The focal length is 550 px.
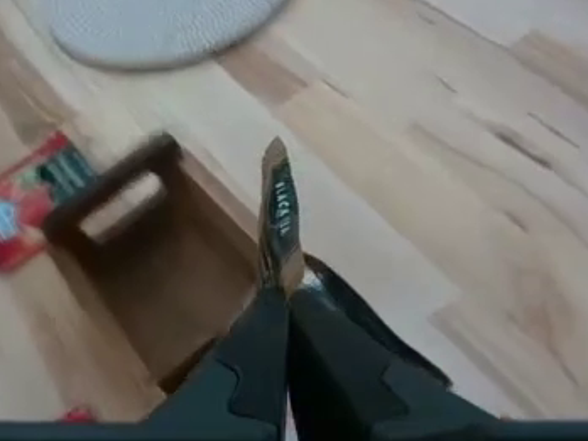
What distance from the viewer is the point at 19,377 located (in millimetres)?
248

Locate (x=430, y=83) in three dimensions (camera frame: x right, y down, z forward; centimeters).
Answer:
(7.7, -7.8, 32.3)

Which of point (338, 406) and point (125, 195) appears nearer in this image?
point (338, 406)

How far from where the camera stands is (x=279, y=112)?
32.3cm

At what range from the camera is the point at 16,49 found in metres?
0.382

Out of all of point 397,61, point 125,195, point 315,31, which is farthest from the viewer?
point 315,31

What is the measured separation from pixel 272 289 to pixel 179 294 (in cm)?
16.1

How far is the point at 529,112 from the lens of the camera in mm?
306

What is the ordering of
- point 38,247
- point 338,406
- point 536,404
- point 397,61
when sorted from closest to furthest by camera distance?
point 338,406, point 536,404, point 38,247, point 397,61

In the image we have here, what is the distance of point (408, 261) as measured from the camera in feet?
0.871

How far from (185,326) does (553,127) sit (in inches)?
8.42

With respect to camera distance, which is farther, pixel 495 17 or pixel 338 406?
pixel 495 17

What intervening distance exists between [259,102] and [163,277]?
0.126 m

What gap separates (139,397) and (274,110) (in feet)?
0.579

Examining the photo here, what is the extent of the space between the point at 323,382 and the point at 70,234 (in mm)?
180

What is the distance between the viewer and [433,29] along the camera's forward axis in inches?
13.64

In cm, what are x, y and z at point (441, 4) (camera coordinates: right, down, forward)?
(9.3, -13.8, 35.8)

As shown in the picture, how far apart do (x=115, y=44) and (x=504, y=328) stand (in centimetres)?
29.2

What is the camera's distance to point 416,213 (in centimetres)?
27.9

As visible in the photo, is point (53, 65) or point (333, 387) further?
point (53, 65)

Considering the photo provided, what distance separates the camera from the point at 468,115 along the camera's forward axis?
308 mm

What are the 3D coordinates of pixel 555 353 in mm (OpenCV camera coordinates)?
(106, 55, 238)

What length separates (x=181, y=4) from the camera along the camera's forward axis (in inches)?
14.80
